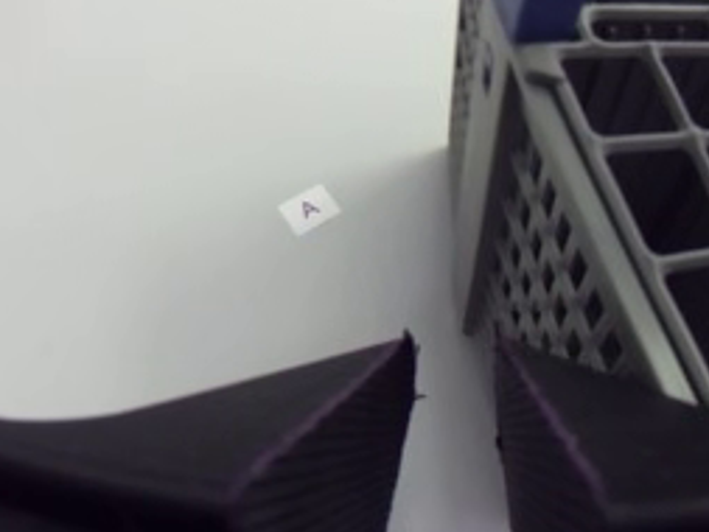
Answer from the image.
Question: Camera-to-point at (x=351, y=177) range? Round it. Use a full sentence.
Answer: The point at (x=351, y=177) lies at roughly 0.23 meters from the camera.

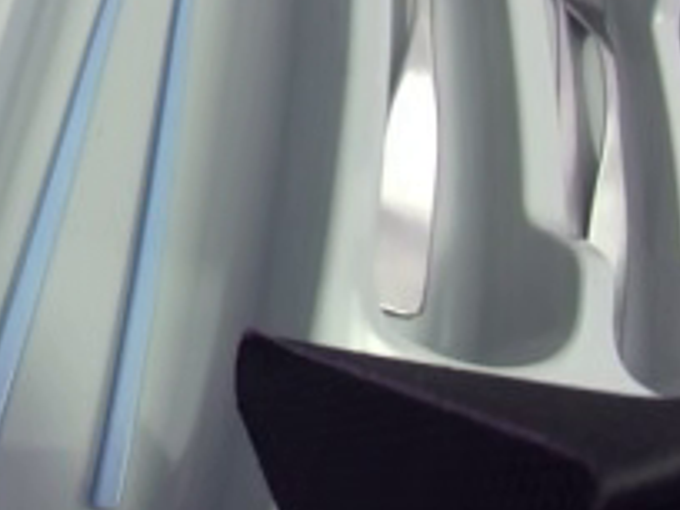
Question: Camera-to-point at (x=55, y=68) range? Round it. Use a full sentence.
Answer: The point at (x=55, y=68) lies at roughly 0.19 meters from the camera.

